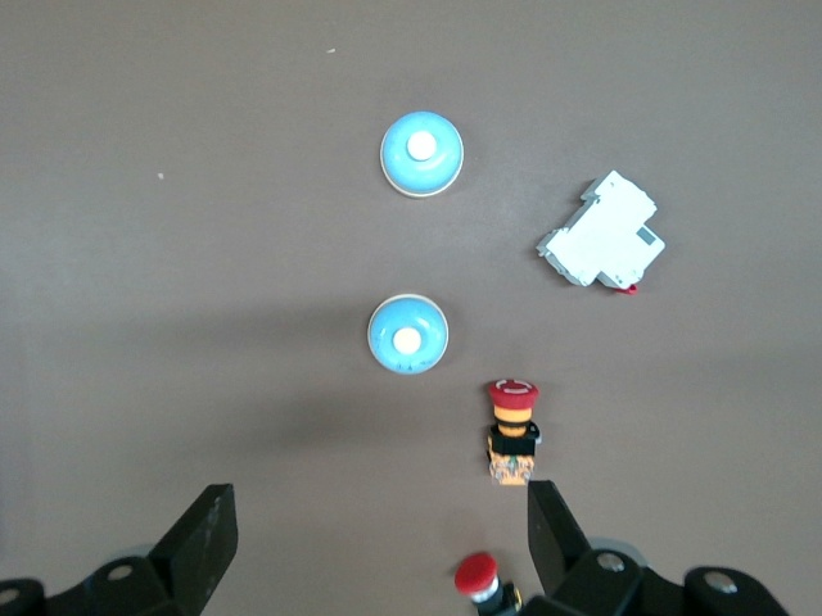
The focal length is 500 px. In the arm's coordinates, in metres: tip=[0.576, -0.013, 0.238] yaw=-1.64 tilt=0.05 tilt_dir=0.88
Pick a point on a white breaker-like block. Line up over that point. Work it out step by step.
White breaker-like block: pixel (606, 244)
Going straight down, the gripper lands at: (407, 364)
Offset right in the image ≈ 0.145 m
Offset up in the image ≈ 0.088 m
Image right, in the arm's axes = (cos(yaw), sin(yaw)) = (cos(-1.64), sin(-1.64)) = (-0.069, -0.998)
Image up, in the arm's axes = (-sin(yaw), cos(yaw)) = (0.998, -0.069)
Move = offset right · image right + offset up · image up = 0.145 · (-0.069, -0.998) + 0.088 · (0.998, -0.069) = (0.078, -0.151) m
New position = tip + move = (0.576, -0.013) + (0.078, -0.151) = (0.654, -0.164) m
Length of the move = √(0.078² + (-0.151)²) = 0.170 m
Lined up to begin with (within 0.02 m)? 0.170 ≥ 0.02, so no
